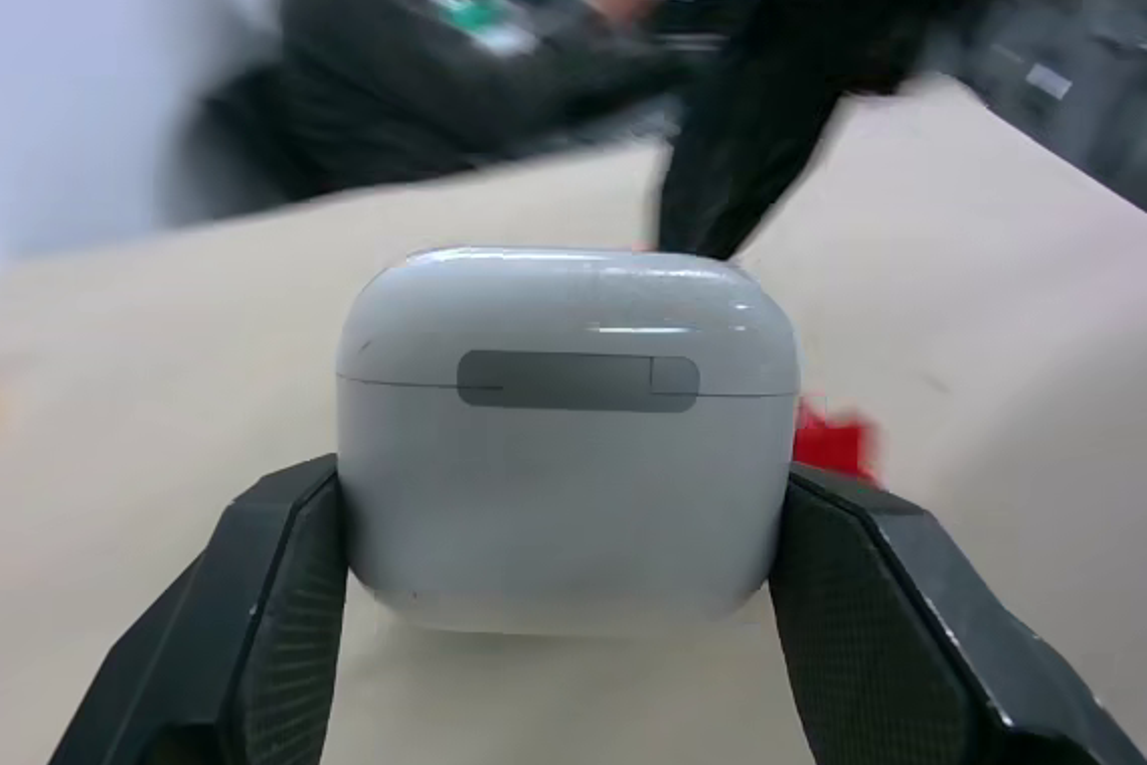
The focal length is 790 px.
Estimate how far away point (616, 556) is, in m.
0.090
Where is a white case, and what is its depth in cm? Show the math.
Location: (568, 419)
Edge pixels: (339, 441), (791, 441)
Apparent size = 791 - 339 = 452 px
Physical size ~ 5.2 cm
Depth = focal length * physical size / apparent size = 790 * 5.2 / 452 = 9.1 cm
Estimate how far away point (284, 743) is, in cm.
6.9
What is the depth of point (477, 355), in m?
0.085
